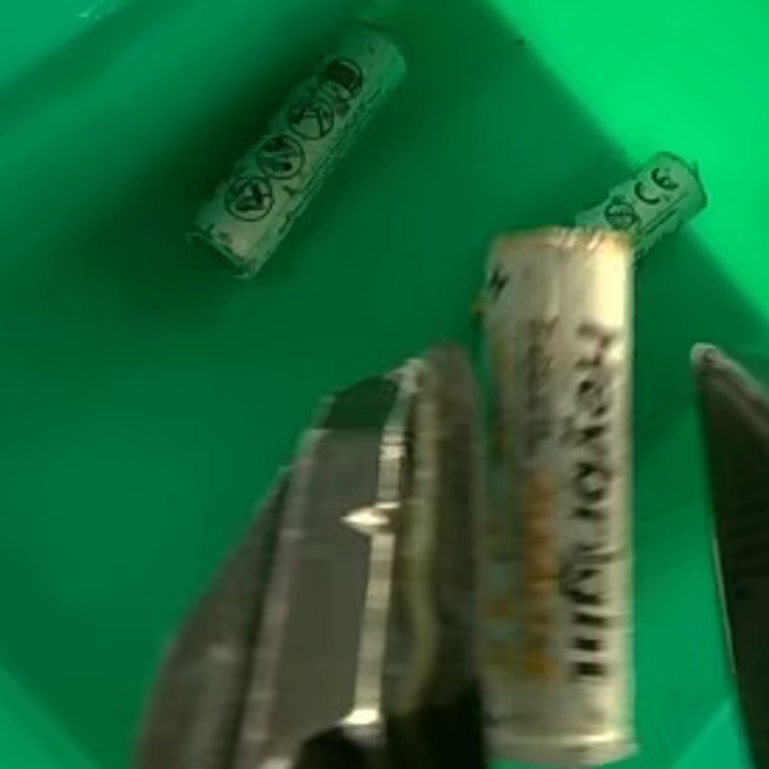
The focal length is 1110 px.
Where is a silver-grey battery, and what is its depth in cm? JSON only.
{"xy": [559, 284], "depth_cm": 11.2}
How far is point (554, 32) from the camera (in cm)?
21.4
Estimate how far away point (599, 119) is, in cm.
22.1
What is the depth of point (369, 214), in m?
0.203
